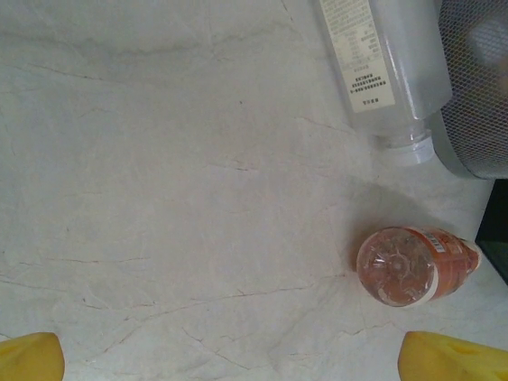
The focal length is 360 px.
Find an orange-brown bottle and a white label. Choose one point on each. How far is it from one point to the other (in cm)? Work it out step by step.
Orange-brown bottle: at (408, 265), depth ≈ 24.3 cm
White label: at (347, 17), depth ≈ 22.5 cm
Difference in the image plane ≈ 16.8 cm
Depth difference = 24.3 - 22.5 = 1.8 cm
Total distance = sqrt(difference in the image plane^2 + depth difference^2) = sqrt(16.8^2 + 1.8^2) = 16.9 cm
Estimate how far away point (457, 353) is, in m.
0.076
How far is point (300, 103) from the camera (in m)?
0.245
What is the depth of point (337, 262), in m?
0.275
